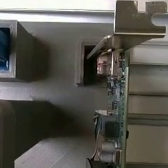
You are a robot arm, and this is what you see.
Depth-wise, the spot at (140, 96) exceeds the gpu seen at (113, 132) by 8 cm.
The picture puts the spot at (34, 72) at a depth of 23 cm.
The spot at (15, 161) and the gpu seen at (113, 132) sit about 10 cm from each other.
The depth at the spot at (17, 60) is 19 cm.
